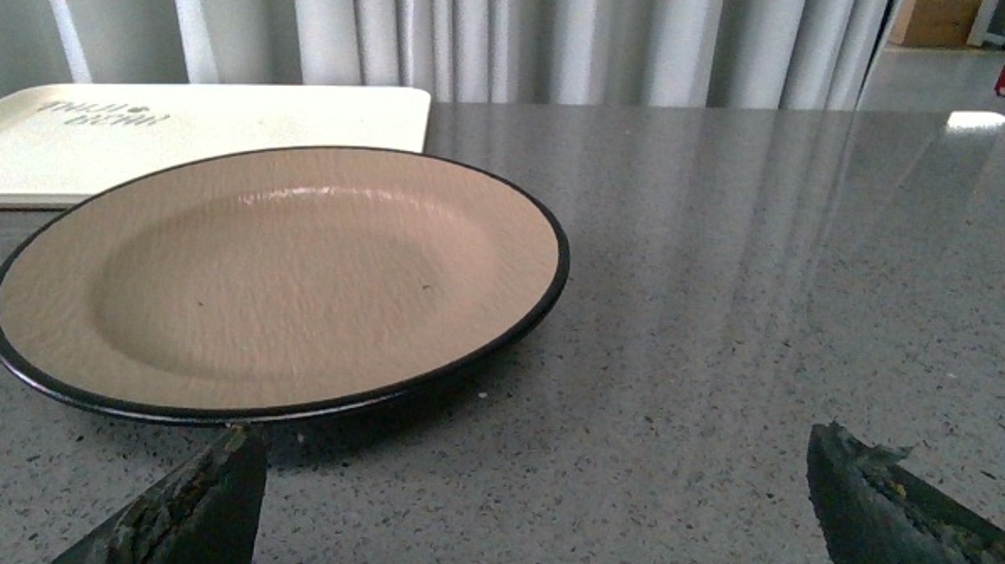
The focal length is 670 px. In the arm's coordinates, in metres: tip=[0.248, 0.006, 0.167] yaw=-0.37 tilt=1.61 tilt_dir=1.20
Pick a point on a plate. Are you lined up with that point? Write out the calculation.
Plate: at (31, 344)
Spot straight below the gripper: below the image
Offset right in the image: about -0.152 m
Offset up in the image: about 0.106 m
Image right, in the arm's axes = (cos(yaw), sin(yaw)) = (cos(-0.37), sin(-0.37)) = (0.932, -0.362)
Image up, in the arm's axes = (-sin(yaw), cos(yaw)) = (0.362, 0.932)
Move = offset right * image right + offset up * image up = -0.152 * (0.932, -0.362) + 0.106 * (0.362, 0.932) = (-0.103, 0.154) m
New position = tip + move = (0.248, 0.006) + (-0.103, 0.154) = (0.145, 0.160) m
Length of the move = sqrt((-0.103)^2 + 0.154^2) = 0.185 m
Lined up (within 0.02 m)? 0.185 >= 0.02, so no
